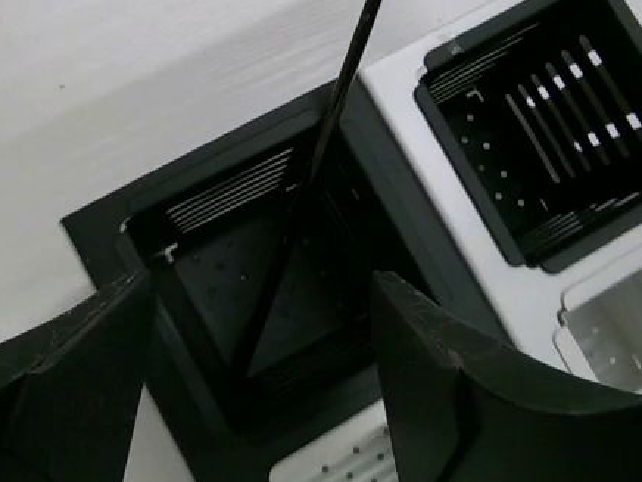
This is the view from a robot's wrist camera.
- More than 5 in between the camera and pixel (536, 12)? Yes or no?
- yes
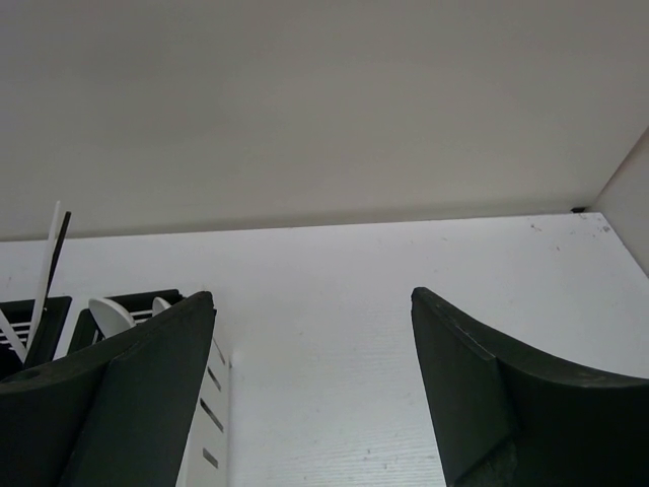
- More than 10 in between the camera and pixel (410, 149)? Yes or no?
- yes
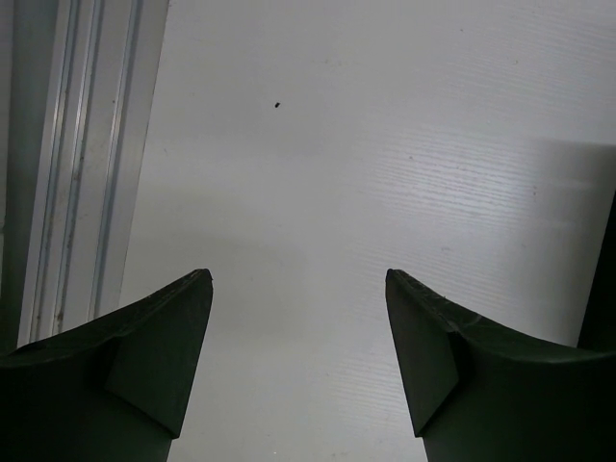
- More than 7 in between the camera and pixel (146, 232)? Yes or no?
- yes
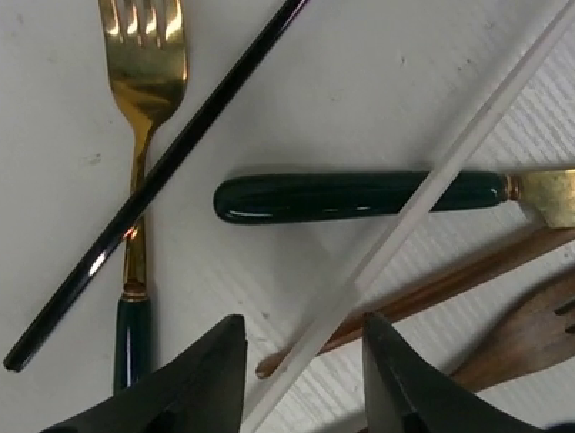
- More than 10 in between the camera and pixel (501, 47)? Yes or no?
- no
